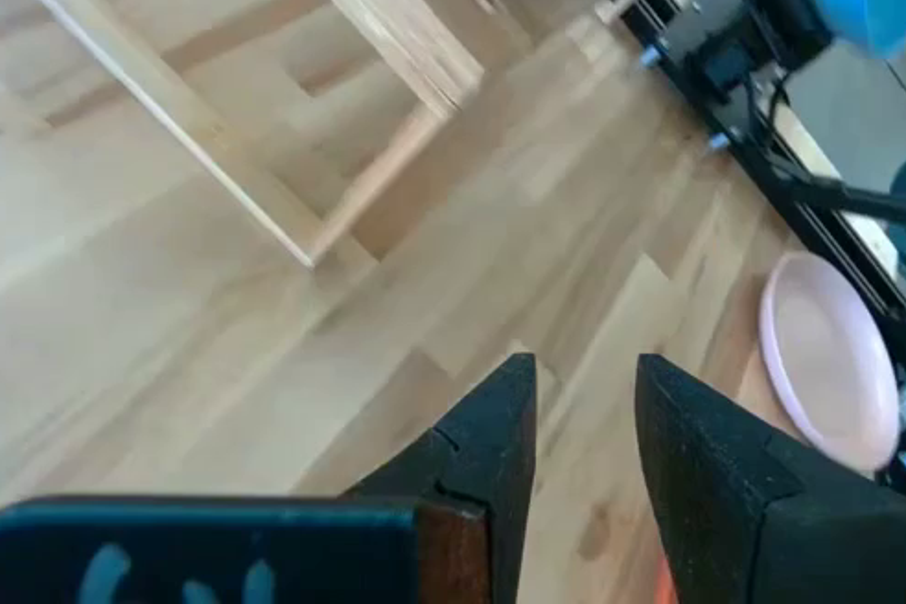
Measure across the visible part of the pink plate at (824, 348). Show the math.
Real size: about 20.2 cm
Edges: (779, 264), (880, 466)
Size in the image = sqrt((880 - 779)^2 + (466 - 264)^2) = 226 px
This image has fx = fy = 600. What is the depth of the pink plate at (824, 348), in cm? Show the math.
Distance from the camera = focal length * real size / size in the image = 600 * 20.2 / 226 = 53.6 cm
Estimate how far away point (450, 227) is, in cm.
36.3
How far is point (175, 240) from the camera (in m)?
0.268
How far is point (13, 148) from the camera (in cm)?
24.3
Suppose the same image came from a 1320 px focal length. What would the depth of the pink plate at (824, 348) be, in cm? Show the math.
Distance from the camera = focal length * real size / size in the image = 1320 * 20.2 / 226 = 118.0 cm
